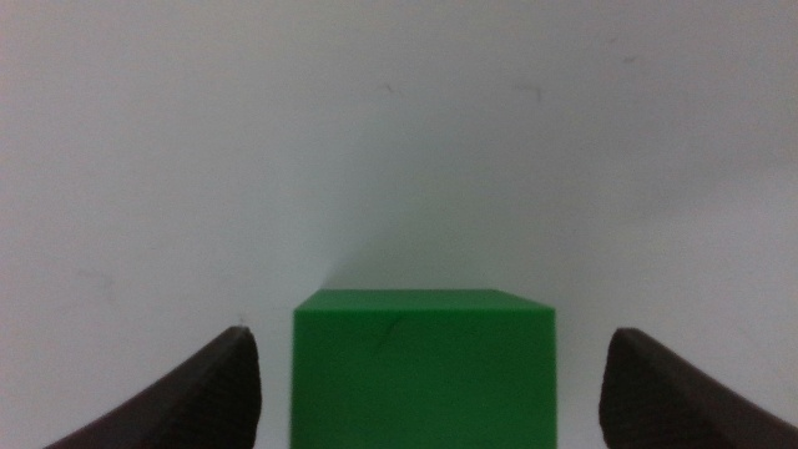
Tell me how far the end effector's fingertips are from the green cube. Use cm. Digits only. 1.0
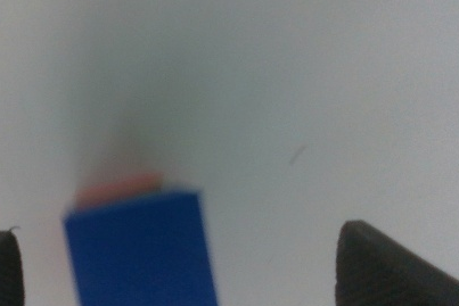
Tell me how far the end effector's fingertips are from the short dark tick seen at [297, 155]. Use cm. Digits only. 24.3
